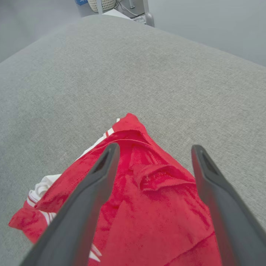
i need the depth for the garment at (152, 206)
Give it in cm.
17.1 cm.
Could you check if the point at (199, 111) is closer to the camera than 50 cm? Yes or no?
Yes.
Which one is more distant from the lens: the point at (252, 142) or the point at (56, 136)?
The point at (56, 136).
Using depth, how far is the garment at (152, 206) from the point at (56, 136)? Give it in cm.
19.2 cm.
Which is farther from the spot the photo was taken from, the point at (62, 217) or the point at (41, 208)?
The point at (41, 208).
Find the depth of the point at (38, 191). Give it in cm.
20.6 cm.
please estimate depth for the point at (57, 13)
Give it in cm.
165.0 cm.
In the actual world, the point at (199, 111) is how far from the point at (252, 142)? Give it in cm.
7.8 cm.
